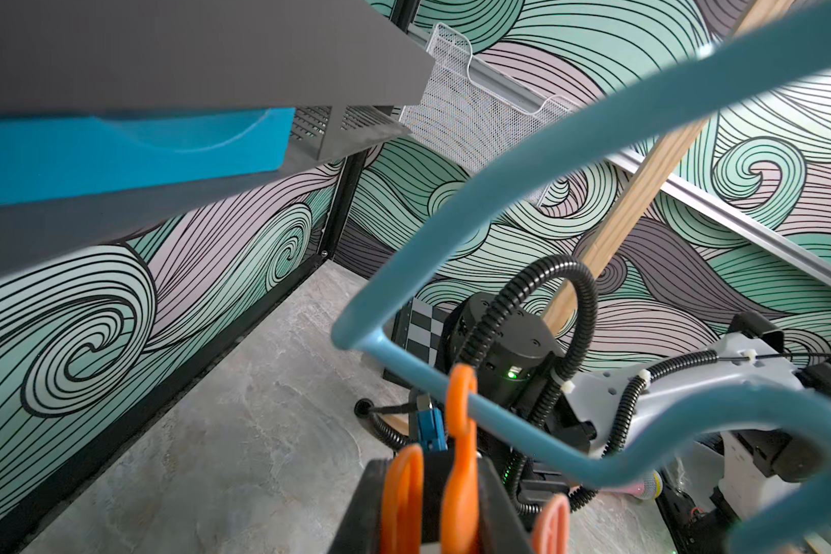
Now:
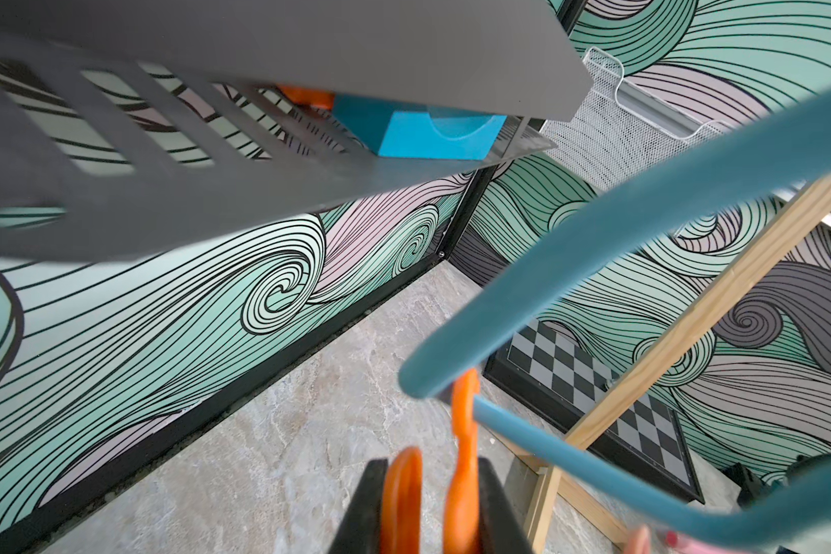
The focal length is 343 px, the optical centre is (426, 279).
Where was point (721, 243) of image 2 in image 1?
[575, 207]
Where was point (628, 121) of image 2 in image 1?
[484, 98]
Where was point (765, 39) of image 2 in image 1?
[586, 19]
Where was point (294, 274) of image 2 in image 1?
[108, 324]
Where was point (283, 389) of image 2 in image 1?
[122, 474]
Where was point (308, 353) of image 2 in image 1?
[158, 413]
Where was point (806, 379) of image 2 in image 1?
[648, 310]
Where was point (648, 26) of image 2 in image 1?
[488, 3]
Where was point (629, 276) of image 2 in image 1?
[505, 247]
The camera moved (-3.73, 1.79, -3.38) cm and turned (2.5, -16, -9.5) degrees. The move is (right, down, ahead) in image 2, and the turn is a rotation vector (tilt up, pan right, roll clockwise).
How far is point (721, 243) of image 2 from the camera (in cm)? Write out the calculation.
In image 1: (575, 207)
Lens distortion: small
Without the rotation = (575, 207) rotated by (-2.5, 16, 9.5) degrees = (718, 249)
Disparity in y = 249 - 243 = 6 px, too small to triangulate
Estimated depth ≈ 60.1 cm
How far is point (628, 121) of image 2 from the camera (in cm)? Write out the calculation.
In image 1: (484, 98)
Lens distortion: small, but non-square pixels can throw off triangulation
Estimated depth ≈ 54.3 cm
